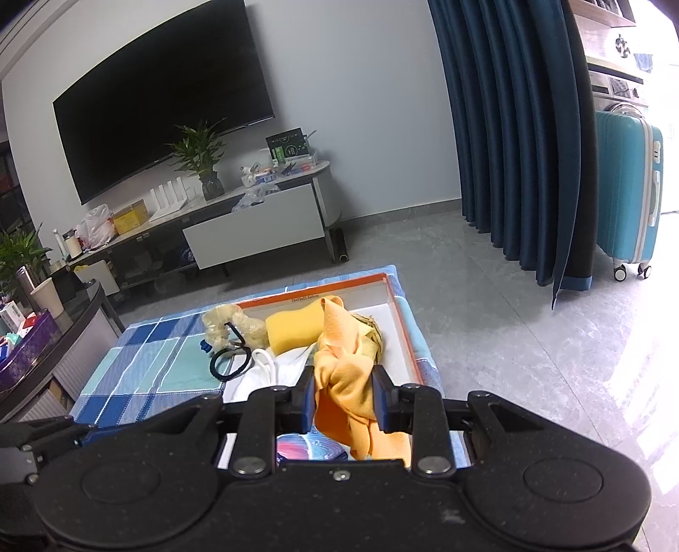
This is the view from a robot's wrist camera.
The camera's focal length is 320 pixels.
What's the camera depth reading for the spot at pixel (275,133), in cm?
Around 144 cm.
What's the camera depth reading for the spot at pixel (178,288), in cm?
Around 165 cm.
What's the camera depth reading for the spot at pixel (179,227), in cm?
Around 136 cm.
What's the camera depth reading for the spot at pixel (559,340), in cm?
Around 75 cm.
